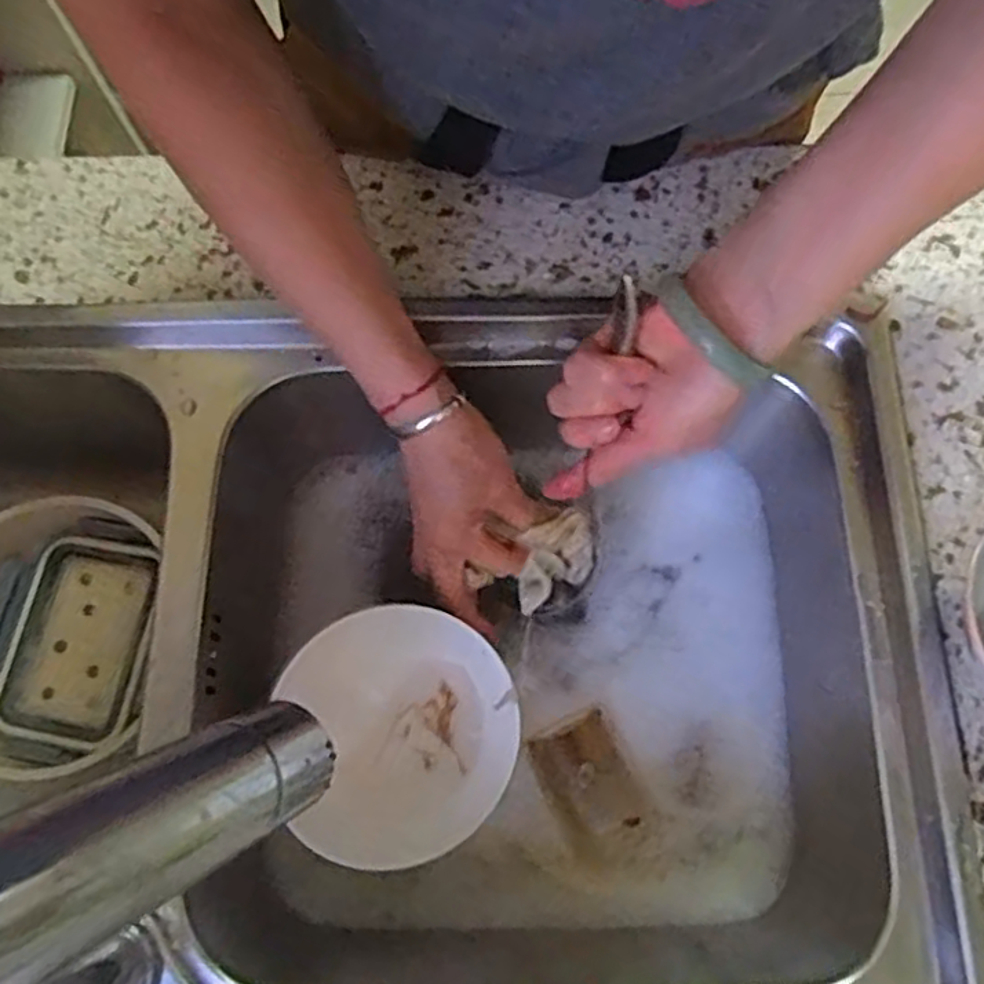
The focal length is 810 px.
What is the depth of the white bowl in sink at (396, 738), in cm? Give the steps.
Opposite edges: (394, 604), (394, 872)
True size ~ 17.2 cm
Size in the image = 872 - 604 = 268 px
Depth = focal length * true size / size in the image = 810 * 17.2 / 268 = 52.0 cm
